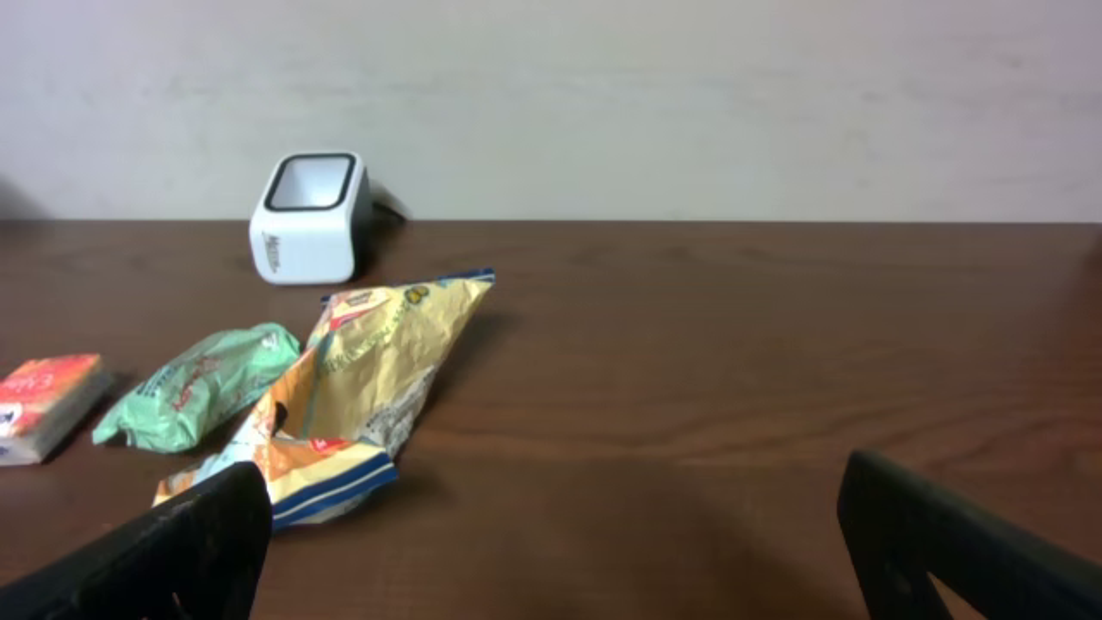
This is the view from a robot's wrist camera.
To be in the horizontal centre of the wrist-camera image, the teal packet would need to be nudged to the right.
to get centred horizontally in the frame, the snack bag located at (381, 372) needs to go right.
